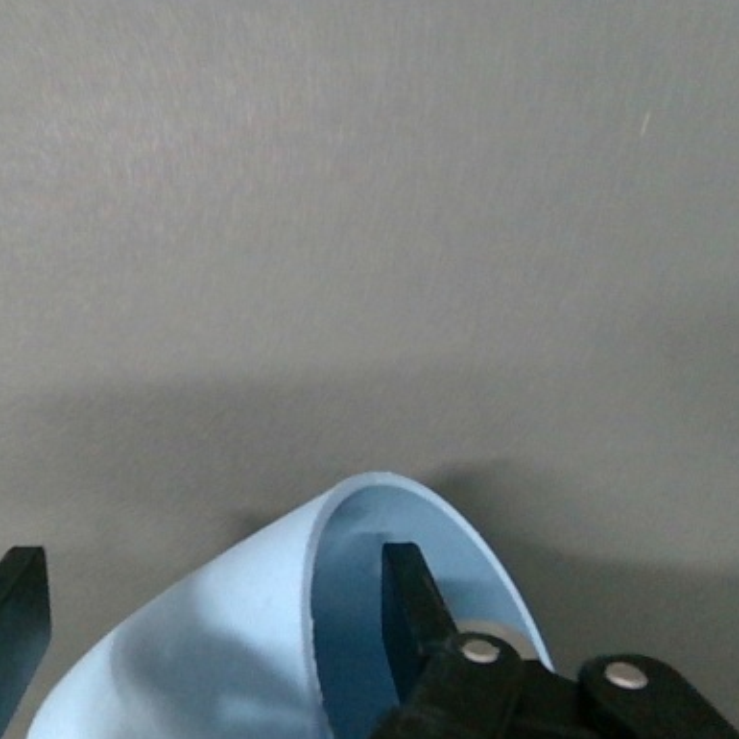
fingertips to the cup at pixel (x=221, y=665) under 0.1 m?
yes
